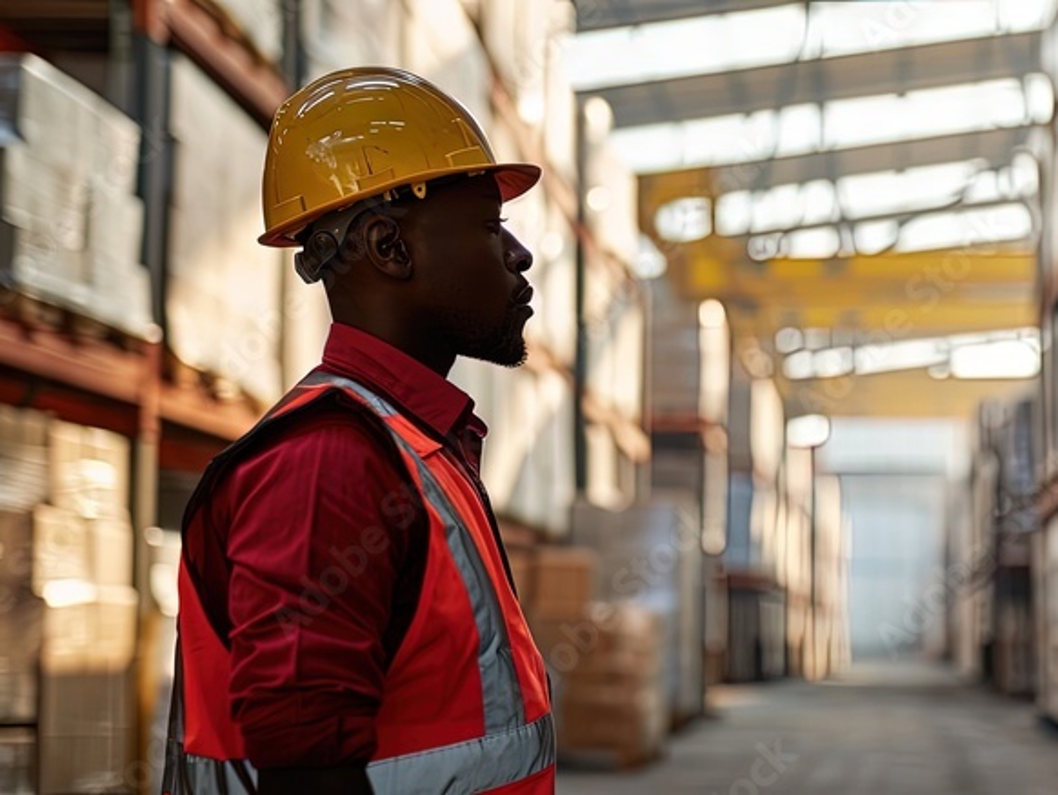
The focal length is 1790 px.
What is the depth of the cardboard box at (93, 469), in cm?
455.5
